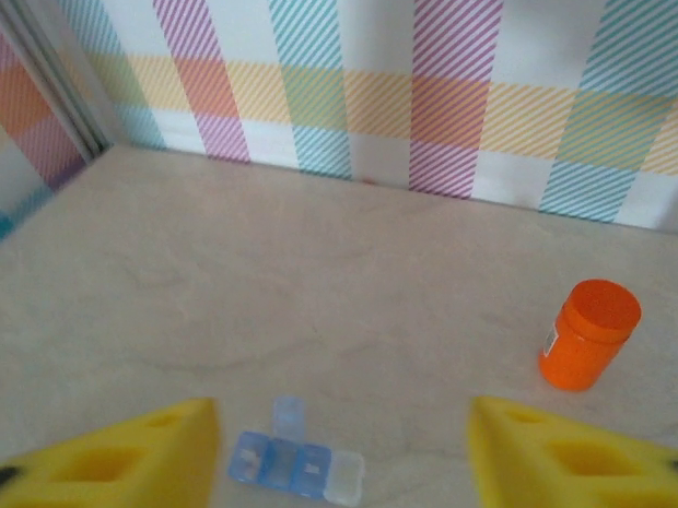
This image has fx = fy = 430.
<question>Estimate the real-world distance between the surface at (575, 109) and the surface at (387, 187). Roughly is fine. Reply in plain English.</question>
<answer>The surface at (575, 109) and the surface at (387, 187) are 254 mm apart.</answer>
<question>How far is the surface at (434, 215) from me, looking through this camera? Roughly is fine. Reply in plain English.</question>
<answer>The surface at (434, 215) appears at a camera distance of 579 mm.</answer>
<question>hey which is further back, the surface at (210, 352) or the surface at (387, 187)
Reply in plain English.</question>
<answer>Between the surface at (210, 352) and the surface at (387, 187), the more distant from the lens is the surface at (387, 187).</answer>
